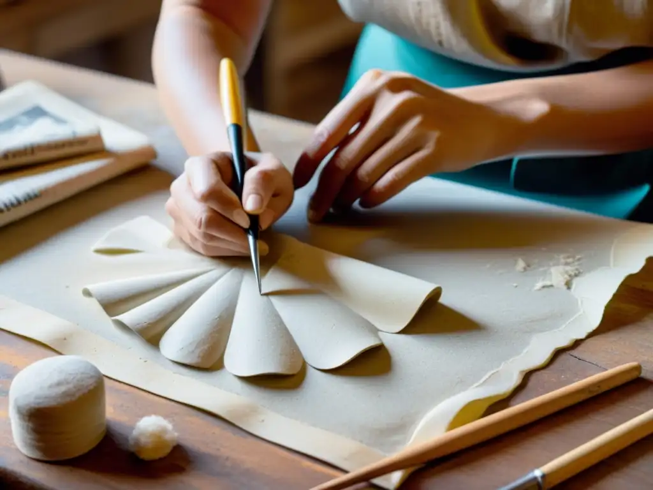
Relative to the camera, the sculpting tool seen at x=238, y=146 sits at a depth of 83.9 centimeters.
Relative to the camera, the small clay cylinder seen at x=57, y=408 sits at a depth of 63.8 centimeters.
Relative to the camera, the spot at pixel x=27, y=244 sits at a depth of 85.1 centimeters.
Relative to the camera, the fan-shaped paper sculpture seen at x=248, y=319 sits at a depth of 75.7 centimeters.
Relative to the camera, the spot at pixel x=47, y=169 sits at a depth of 92.4 centimeters.
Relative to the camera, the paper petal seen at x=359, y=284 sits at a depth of 79.4 centimeters.
